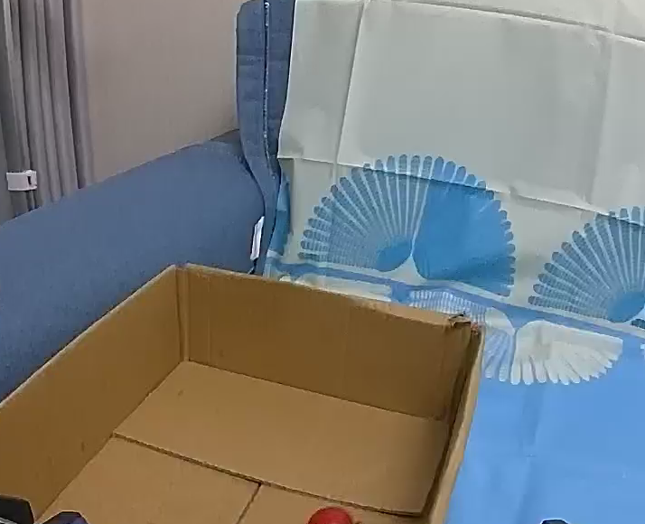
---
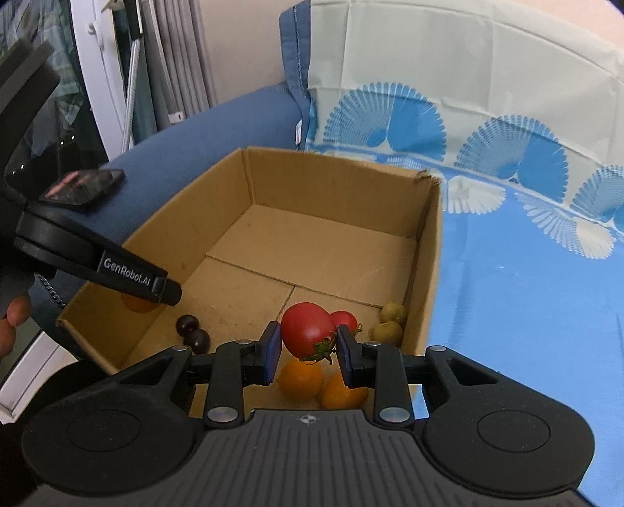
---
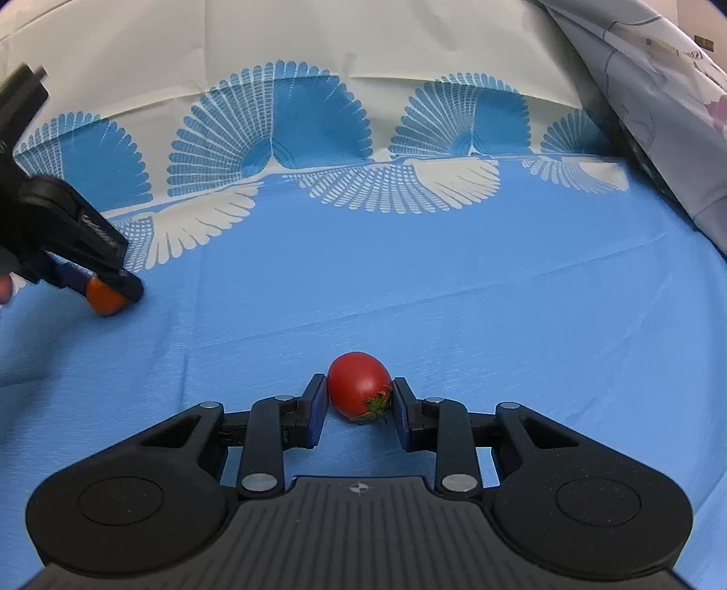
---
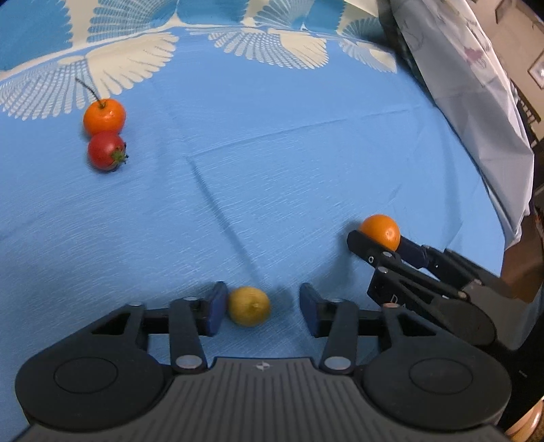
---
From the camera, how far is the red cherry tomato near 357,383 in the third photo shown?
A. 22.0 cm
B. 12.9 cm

B.

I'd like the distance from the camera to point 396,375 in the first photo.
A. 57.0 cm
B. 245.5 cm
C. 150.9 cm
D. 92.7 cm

A.

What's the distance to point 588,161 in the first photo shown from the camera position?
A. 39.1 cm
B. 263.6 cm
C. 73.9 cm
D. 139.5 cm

C.

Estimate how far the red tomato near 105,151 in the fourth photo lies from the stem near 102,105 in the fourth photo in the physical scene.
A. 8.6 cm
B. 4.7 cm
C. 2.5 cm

B.

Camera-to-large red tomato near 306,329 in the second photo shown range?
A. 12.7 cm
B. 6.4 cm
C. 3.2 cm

A.

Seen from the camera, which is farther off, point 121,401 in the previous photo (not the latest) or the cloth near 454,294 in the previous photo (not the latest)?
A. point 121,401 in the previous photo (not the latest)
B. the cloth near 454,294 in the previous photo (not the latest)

B.

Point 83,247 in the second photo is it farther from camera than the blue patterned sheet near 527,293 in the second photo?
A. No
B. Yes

A.

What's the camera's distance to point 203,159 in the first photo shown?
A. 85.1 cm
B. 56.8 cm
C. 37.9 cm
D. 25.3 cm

A.

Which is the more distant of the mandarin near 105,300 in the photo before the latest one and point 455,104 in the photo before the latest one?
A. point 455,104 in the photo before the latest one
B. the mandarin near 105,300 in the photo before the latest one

A.

